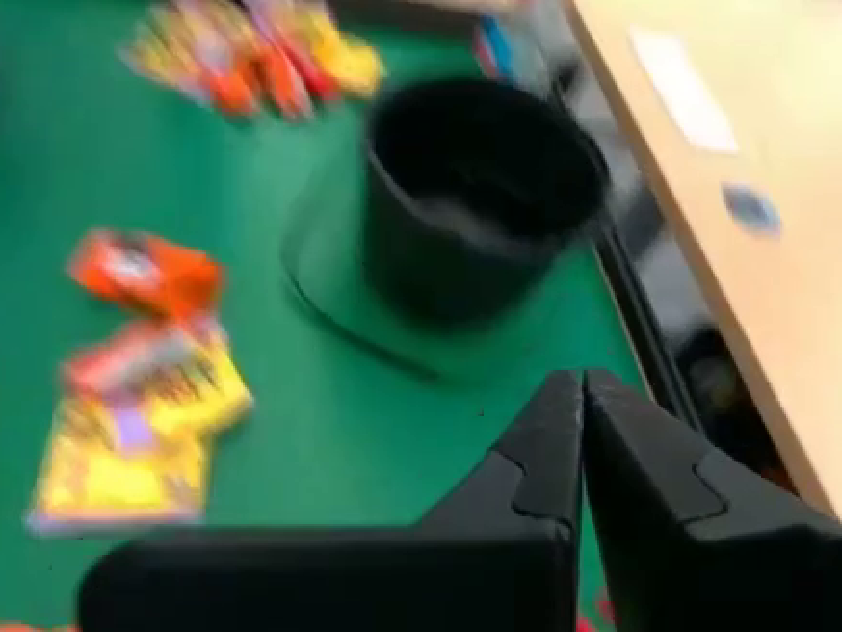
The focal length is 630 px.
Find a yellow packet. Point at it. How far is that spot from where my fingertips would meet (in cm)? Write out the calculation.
Where the fingertips would meet: pixel (573, 404), depth: about 10.9 cm
Yellow packet: pixel (105, 486), depth: about 33.8 cm
Ahead = object depth - fingertip depth = 33.8 - 10.9 = 22.9 cm
Right of the fingertips: about -23.3 cm
Down from the fingertips: about 8.4 cm
Straight-line distance = sqrt(ahead^2 + right^2 + down^2) = sqrt(22.9^2 + (-23.3)^2 + 8.4^2) = 33.7 cm
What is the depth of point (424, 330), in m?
0.477
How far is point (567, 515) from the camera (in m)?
0.061
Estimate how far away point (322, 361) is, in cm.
43.3
